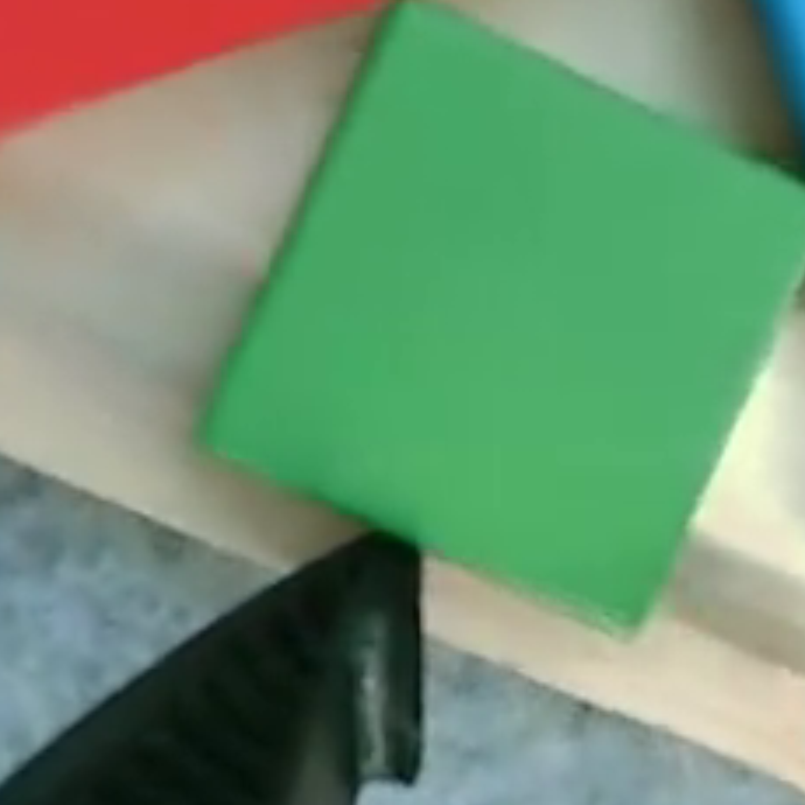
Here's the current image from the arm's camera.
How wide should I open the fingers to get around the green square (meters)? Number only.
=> 0.035
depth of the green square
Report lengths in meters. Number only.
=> 0.116
